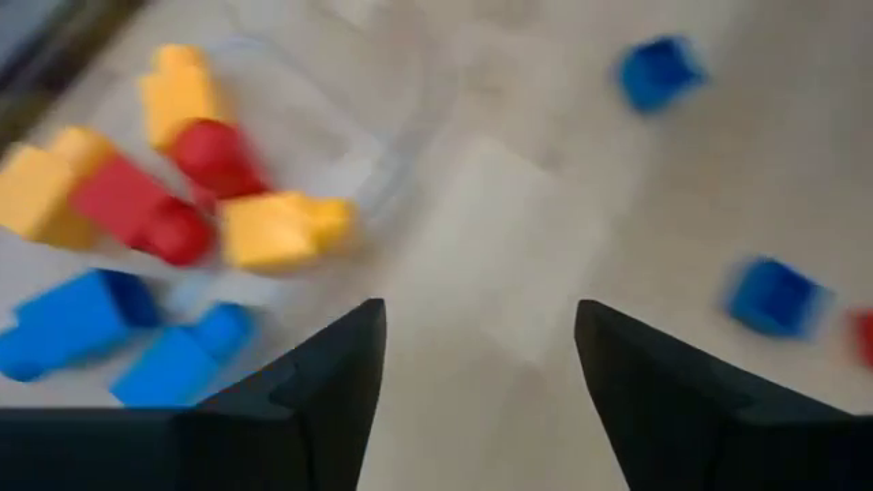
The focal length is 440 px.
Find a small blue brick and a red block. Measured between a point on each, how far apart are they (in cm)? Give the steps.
Small blue brick: at (223, 329), depth: about 19.8 cm
Red block: at (153, 222), depth: about 19.8 cm
Difference in the image plane: about 5.7 cm
Depth difference = 19.8 - 19.8 = 0.0 cm
Distance = sqrt(difference in the image plane^2 + depth difference^2) = sqrt(5.7^2 + 0.0^2) = 5.7 cm
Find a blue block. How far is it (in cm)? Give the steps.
Pixel: (659, 70)
Edges: (644, 44), (672, 100)
Apparent size = sqrt((672 - 644)^2 + (100 - 44)^2) = 63 px
True size: about 3.5 cm
Distance from the camera = focal length * true size / apparent size = 440 * 3.5 / 63 = 24.4 cm
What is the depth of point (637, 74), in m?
0.246
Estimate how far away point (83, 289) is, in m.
0.192
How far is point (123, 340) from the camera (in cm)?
20.0
